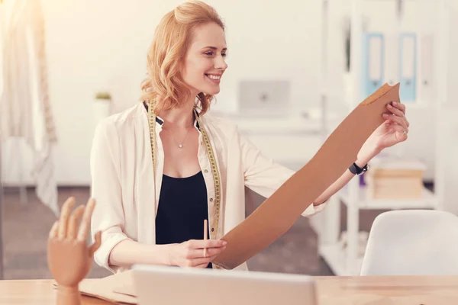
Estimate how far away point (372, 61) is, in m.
4.288
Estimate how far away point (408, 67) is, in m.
4.347
